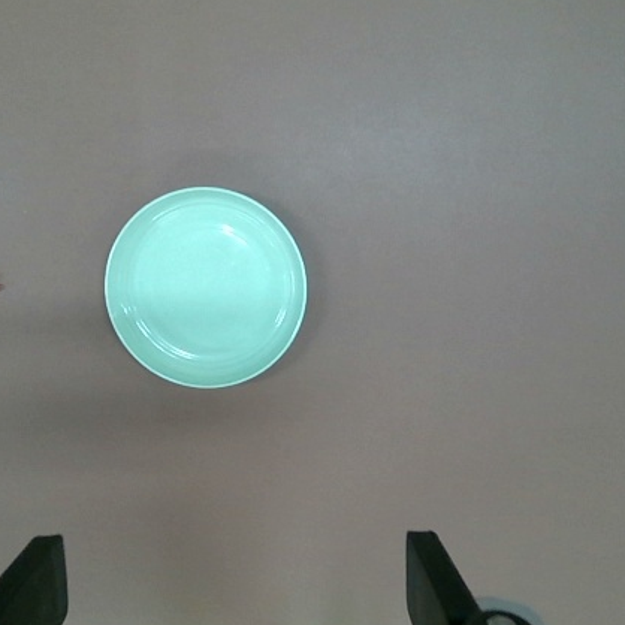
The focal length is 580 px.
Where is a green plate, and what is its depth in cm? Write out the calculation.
Location: (207, 287)
Opposite edges: (105, 287), (307, 287)
Apparent span = 307 - 105 = 202 px
Physical span ~ 19.9 cm
Distance = focal length * physical span / apparent span = 580 * 19.9 / 202 = 57.1 cm
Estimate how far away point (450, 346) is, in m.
0.601
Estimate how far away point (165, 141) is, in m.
0.567
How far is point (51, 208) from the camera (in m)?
0.580
